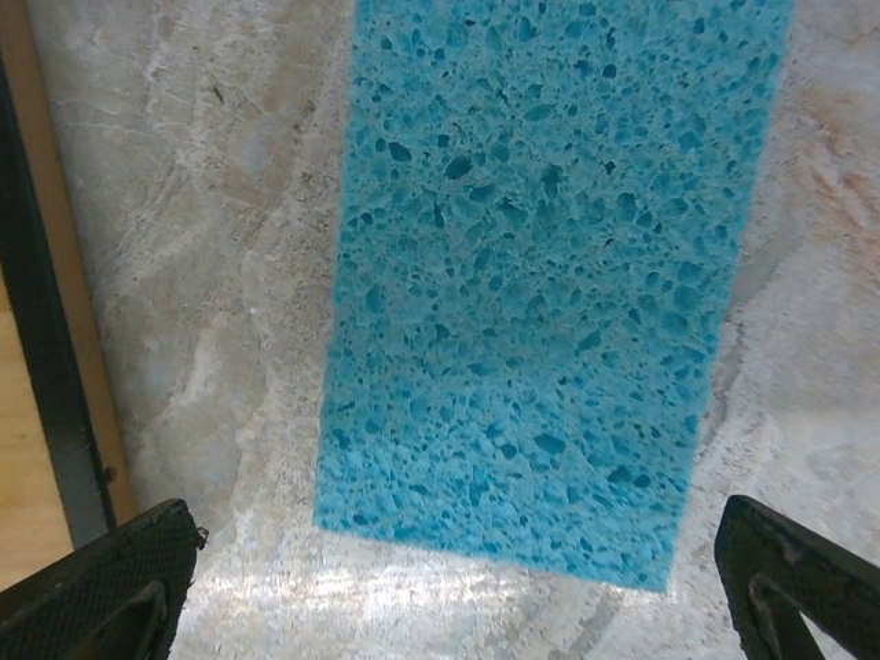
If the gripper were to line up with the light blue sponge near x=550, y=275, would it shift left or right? Right, that's it.
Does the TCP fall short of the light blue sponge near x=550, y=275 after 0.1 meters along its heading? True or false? false
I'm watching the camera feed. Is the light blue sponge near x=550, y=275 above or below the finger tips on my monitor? In the shot, the light blue sponge near x=550, y=275 is above the finger tips.
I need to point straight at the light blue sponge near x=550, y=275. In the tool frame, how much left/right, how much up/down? Shift 0.020 meters to the right and 0.032 meters up.
